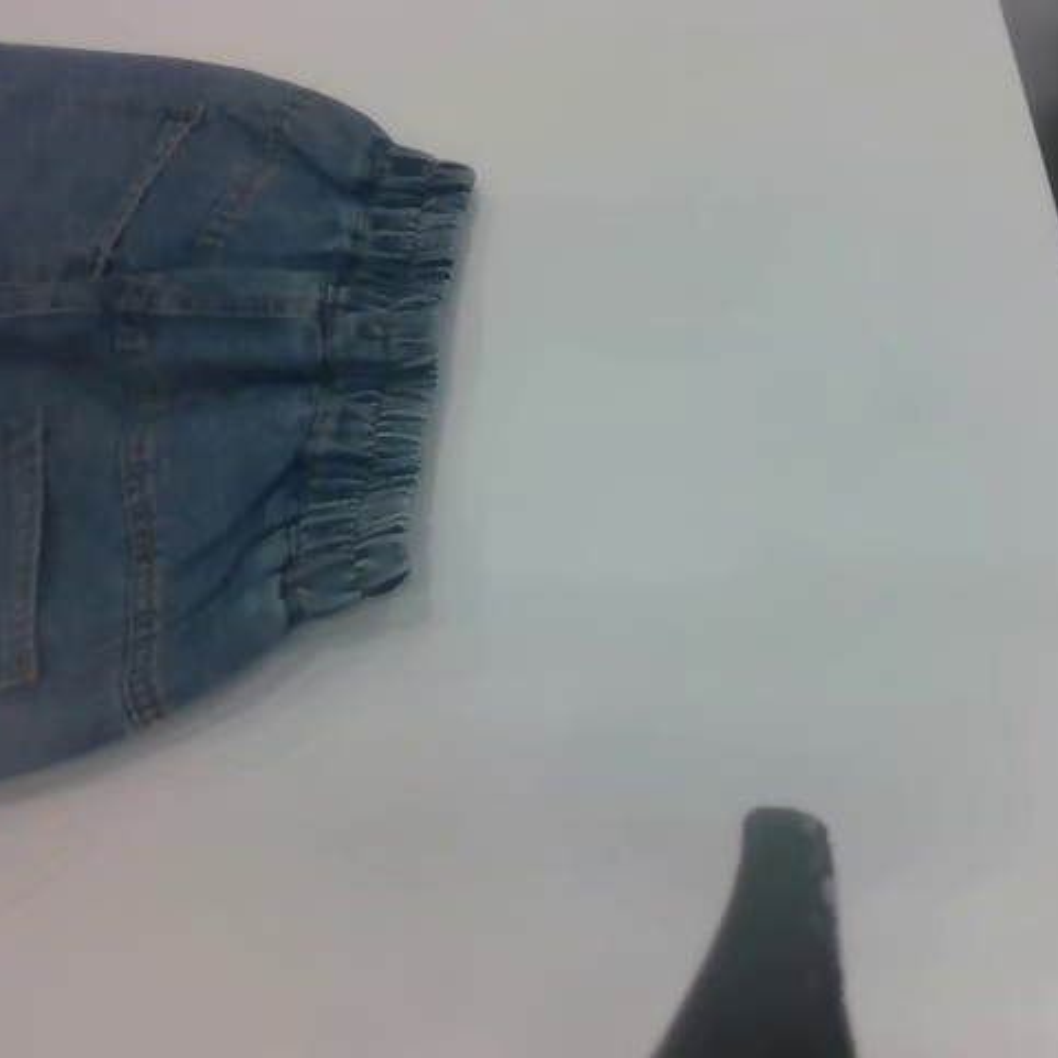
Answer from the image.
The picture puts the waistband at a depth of 0.496m.
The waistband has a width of 0.039m.
